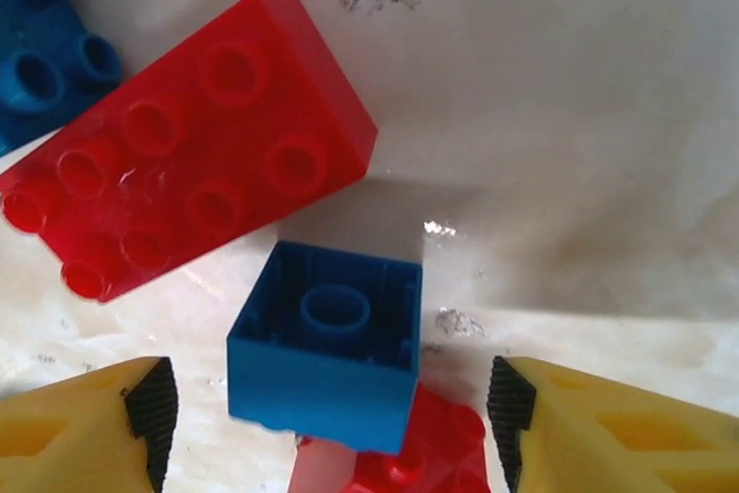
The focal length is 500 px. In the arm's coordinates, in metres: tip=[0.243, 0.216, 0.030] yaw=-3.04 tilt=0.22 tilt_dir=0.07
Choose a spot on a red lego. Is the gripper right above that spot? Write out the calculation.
Red lego: pixel (244, 125)
Spot straight below the gripper: (334, 381)
Error right in the picture ≈ -0.014 m
Error up in the picture ≈ 0.049 m
Picture right, in the arm's axes = (cos(yaw), sin(yaw)) = (cos(-3.04), sin(-3.04)) = (-0.995, -0.101)
Picture up, in the arm's axes = (-sin(yaw), cos(yaw)) = (0.101, -0.995)
Move = error right × picture right + error up × picture up = -0.014 × (-0.995, -0.101) + 0.049 × (0.101, -0.995) = (0.019, -0.047) m
Goal = tip + move = (0.243, 0.216) + (0.019, -0.047) = (0.262, 0.169) m
Distance to move = √(0.019² + (-0.047)²) = 0.051 m
Lined up (within 0.02 m)? 0.051 ≥ 0.02, so no
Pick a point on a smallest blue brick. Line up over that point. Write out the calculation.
Smallest blue brick: pixel (323, 339)
Spot straight below the gripper: (334, 381)
Error right in the picture ≈ -0.002 m
Error up in the picture ≈ 0.014 m
Picture right, in the arm's axes = (cos(yaw), sin(yaw)) = (cos(-3.04), sin(-3.04)) = (-0.995, -0.101)
Picture up, in the arm's axes = (-sin(yaw), cos(yaw)) = (0.101, -0.995)
Move = error right × picture right + error up × picture up = -0.002 × (-0.995, -0.101) + 0.014 × (0.101, -0.995) = (0.003, -0.014) m
Goal = tip + move = (0.243, 0.216) + (0.003, -0.014) = (0.246, 0.202) m
Distance to move = √(0.003² + (-0.014)²) = 0.014 m
Lined up before the move (within 0.02 m)? 0.014 < 0.02, so yes
